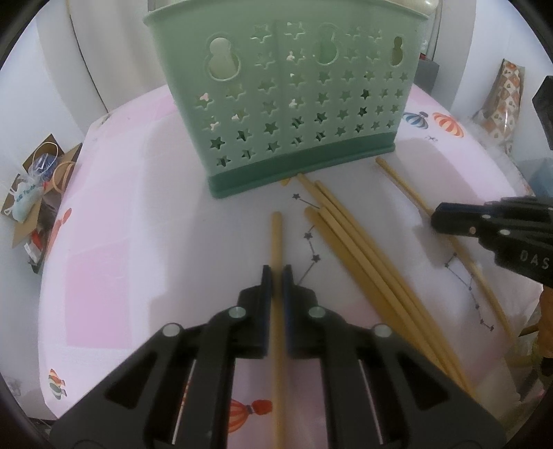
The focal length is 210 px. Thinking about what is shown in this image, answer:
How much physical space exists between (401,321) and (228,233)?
12.3 cm

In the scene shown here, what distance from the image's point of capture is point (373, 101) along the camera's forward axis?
0.13 meters

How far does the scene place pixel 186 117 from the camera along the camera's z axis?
0.10 m

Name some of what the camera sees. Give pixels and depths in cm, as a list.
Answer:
- green holder [286, 114]: 12.4 cm
- single chopstick [276, 238]: 13.4 cm

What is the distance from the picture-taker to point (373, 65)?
0.10 m

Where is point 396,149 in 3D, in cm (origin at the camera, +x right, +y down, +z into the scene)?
(11.8, -7.6, 17.9)

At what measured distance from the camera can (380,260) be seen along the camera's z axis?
0.392 feet

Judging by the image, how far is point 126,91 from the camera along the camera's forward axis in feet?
2.31

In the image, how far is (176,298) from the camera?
0.12 meters

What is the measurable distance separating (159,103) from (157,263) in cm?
31.1

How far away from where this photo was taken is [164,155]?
7.87 inches

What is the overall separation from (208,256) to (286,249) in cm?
5.1

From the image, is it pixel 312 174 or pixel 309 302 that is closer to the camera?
pixel 309 302

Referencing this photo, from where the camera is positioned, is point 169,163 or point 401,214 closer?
point 401,214

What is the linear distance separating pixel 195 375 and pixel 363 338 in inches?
2.24

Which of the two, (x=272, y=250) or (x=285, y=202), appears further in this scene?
(x=285, y=202)

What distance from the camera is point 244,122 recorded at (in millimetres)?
120

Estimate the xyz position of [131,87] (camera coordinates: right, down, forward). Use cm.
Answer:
(-72.0, -68.8, 69.9)
